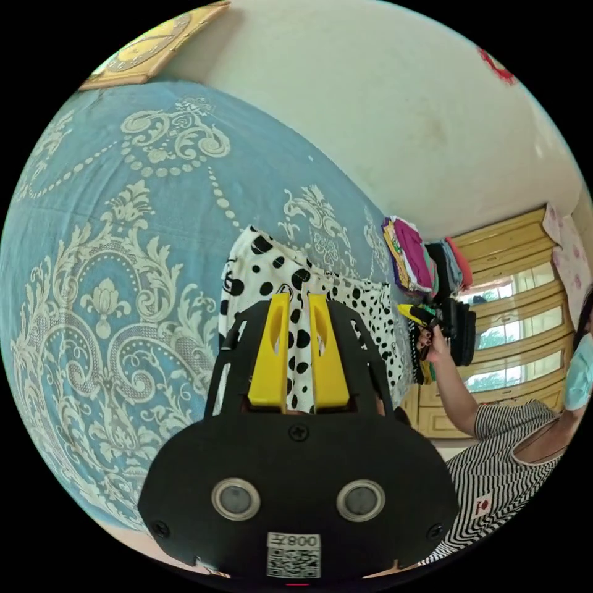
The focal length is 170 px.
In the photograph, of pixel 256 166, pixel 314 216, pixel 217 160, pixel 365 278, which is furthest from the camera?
pixel 365 278

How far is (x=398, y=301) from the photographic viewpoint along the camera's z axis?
3.537ft

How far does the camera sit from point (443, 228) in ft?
5.13

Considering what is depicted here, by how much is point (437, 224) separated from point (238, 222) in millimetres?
2181

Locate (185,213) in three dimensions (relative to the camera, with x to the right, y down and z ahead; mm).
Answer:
(-239, -186, 291)

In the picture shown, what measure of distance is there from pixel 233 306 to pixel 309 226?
0.40 m

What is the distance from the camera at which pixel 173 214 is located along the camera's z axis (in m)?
0.27

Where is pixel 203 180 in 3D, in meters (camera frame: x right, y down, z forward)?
(-0.233, -0.296, 0.325)

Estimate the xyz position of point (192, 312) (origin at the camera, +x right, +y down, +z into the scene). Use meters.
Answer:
(-0.191, 0.019, 0.279)

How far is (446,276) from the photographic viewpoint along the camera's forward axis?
4.486 feet

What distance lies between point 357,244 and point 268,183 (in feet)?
1.70

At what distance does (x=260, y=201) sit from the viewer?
437 millimetres

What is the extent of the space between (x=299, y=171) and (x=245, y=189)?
33.7 centimetres

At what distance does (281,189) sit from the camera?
0.50 meters

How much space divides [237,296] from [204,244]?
0.445ft

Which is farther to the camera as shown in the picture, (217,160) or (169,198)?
(217,160)

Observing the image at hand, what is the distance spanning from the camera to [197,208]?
31.2 cm

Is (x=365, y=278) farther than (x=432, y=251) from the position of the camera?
No

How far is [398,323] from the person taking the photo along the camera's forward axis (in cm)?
96.5

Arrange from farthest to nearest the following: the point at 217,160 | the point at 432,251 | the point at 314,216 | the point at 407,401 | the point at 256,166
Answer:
the point at 407,401 > the point at 432,251 > the point at 314,216 > the point at 256,166 > the point at 217,160

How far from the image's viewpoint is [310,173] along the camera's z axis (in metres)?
0.65

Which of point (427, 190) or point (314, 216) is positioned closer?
point (314, 216)

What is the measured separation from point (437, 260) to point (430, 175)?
2.849 ft
